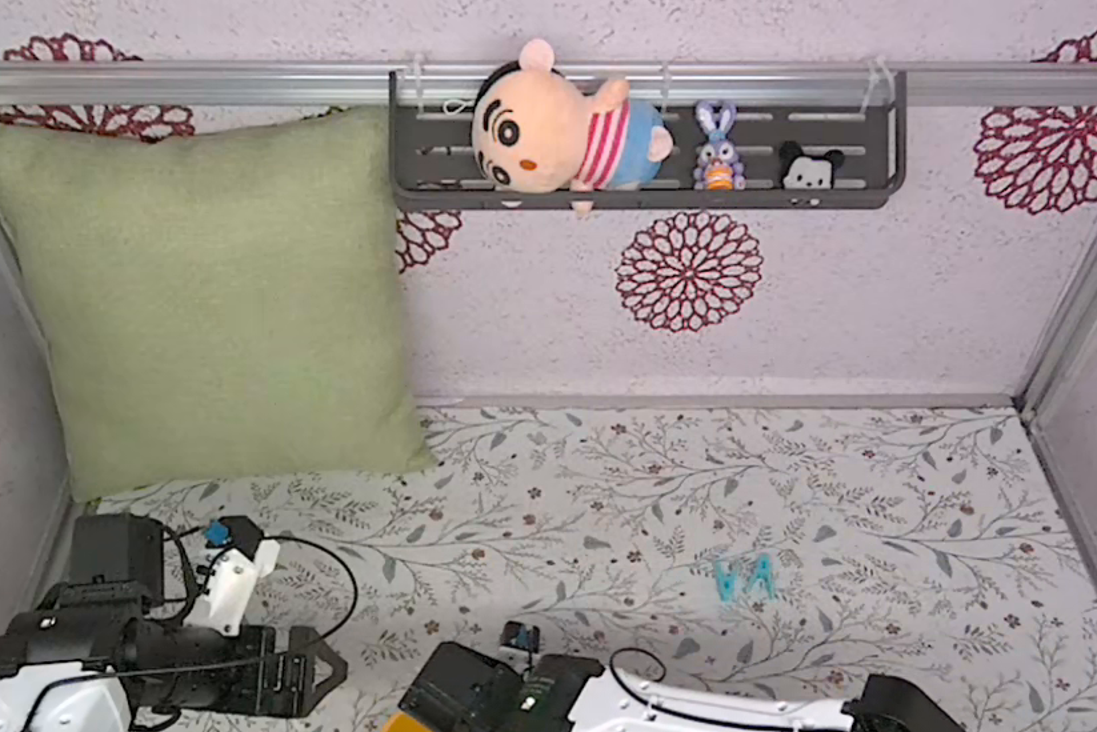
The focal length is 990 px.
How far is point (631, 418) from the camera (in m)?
1.24
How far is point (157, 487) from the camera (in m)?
1.16
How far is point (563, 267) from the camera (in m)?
1.15
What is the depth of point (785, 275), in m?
1.16
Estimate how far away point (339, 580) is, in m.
1.08
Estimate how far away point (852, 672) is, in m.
1.00
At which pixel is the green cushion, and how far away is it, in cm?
(224, 304), 98.5 cm
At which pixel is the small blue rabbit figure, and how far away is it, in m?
(720, 164), 0.921 m
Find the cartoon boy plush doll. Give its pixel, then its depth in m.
(537, 128), 0.861 m
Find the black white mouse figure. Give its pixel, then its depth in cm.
(801, 170), 93.7 cm
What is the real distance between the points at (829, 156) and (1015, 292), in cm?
38.1
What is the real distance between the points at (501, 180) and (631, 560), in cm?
42.6
